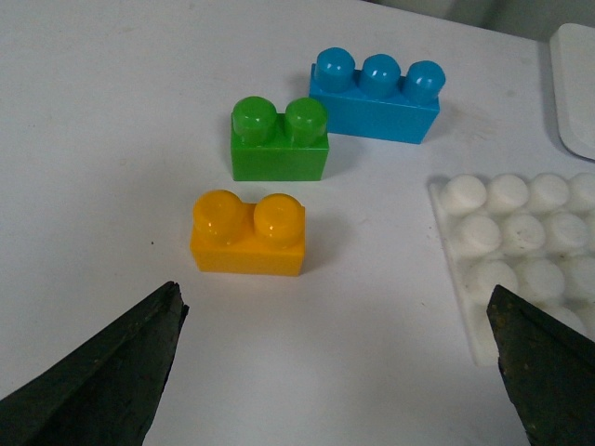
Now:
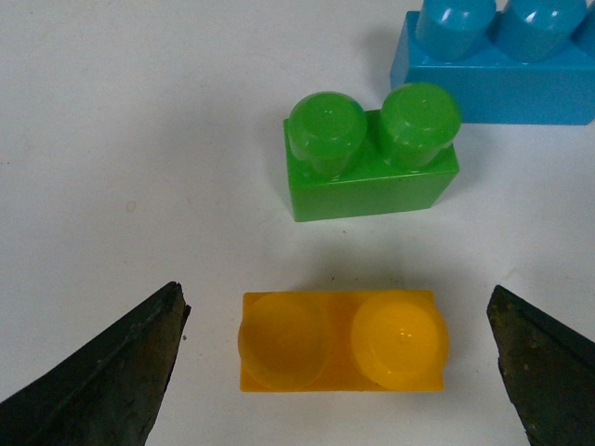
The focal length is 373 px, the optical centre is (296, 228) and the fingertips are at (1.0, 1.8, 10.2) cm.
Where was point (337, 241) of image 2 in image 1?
[259, 192]
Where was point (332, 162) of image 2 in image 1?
[256, 134]
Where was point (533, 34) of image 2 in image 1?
[376, 84]
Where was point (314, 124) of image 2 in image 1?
[247, 111]
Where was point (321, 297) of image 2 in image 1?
[241, 201]
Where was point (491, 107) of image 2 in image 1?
[360, 125]
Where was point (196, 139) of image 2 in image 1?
[173, 126]
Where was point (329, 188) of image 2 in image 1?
[254, 152]
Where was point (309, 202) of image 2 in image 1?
[242, 162]
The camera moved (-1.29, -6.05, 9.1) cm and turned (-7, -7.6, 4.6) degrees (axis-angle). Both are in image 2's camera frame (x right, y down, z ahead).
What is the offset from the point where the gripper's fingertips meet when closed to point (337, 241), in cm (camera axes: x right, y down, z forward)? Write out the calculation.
Same point in image 1: (259, 192)
Lens distortion: small
Corrected for the turn = (259, 192) rotated by (7, 7.6, -4.6) degrees = (304, 147)
Shift in y = 147 - 241 = -94 px
Pixels from centre = 147 - 228 = -81 px
Depth = (focal length * move down - pixels from centre * move ahead) / shift = (373 * (-6.05) - (-81) * 9.1) / (-94) = (-2256.65 - (-737.1)) / (-94) = -1519.55 / (-94) = 16.2 cm
Right of the camera = (x - centre x) * depth / focal length = (337 - 296) * 16.2 / 373 = 1.8 cm
Down from the camera = (y - centre y) * depth / focal length = (241 - 228) * 16.2 / 373 = 0.6 cm
From the fingertips = (right, down, depth) - fingertips = (1.8, 0.6, 16.2) - (1.0, 1.8, 10.2) = (0.8, -1.2, 6.0) cm
Between the fingers? no
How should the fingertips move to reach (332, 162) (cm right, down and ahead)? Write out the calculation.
Same point in image 1: (256, 134)
Lens distortion: small
Corrected for the turn = (256, 134) rotated by (7, 7.6, -4.6) degrees = (296, 86)
Shift in y = 86 - 162 = -76 px
Pixels from centre = 86 - 228 = -142 px
Depth = (focal length * move down - pixels from centre * move ahead) / shift = (373 * (-6.05) - (-142) * 9.1) / (-76) = (-2256.65 - (-1292.2)) / (-76) = -964.45 / (-76) = 12.7 cm
Right of the camera = (x - centre x) * depth / focal length = (332 - 296) * 12.7 / 373 = 1.2 cm
Down from the camera = (y - centre y) * depth / focal length = (162 - 228) * 12.7 / 373 = -2.2 cm
From the fingertips = (right, down, depth) - fingertips = (1.2, -2.2, 12.7) - (1.0, 1.8, 10.2) = (0.2, -4.0, 2.5) cm
Between the fingers? no
